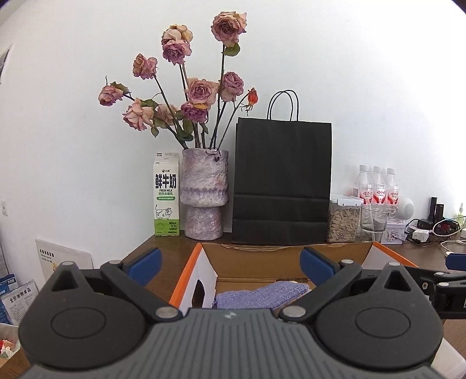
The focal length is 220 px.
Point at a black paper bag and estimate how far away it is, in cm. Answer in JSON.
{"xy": [282, 159], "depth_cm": 54.2}
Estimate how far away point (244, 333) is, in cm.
5.0
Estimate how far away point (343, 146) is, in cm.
62.6
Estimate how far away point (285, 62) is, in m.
0.604
